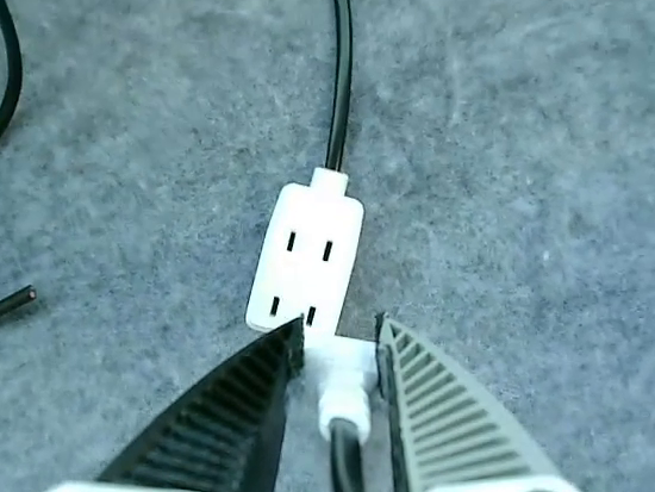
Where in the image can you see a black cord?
(340, 72)

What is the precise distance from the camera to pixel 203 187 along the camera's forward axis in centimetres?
19.4

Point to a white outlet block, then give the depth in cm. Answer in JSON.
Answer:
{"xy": [306, 255], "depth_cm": 17.3}

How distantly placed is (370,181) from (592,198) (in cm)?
7.6

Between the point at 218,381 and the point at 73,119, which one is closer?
the point at 218,381

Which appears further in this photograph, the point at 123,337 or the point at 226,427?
the point at 123,337

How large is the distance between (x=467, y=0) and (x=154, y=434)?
165 mm

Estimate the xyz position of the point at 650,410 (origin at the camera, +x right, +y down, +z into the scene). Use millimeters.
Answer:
(114, 58, 185)

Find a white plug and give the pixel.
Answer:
(345, 387)

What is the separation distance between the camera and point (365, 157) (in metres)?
0.19

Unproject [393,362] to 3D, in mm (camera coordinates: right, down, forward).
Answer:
(14, 26, 117)

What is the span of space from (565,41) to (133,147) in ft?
0.50

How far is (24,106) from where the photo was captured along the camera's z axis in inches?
7.79

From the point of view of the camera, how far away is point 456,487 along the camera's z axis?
7.6cm

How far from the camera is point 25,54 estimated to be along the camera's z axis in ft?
0.65

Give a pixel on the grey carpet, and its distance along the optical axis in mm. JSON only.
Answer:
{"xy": [581, 153], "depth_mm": 183}

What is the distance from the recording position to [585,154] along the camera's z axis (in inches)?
7.19

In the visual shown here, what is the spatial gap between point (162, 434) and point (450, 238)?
12.6 centimetres

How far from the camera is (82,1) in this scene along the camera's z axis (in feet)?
0.64

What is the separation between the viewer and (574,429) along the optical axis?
18.8cm
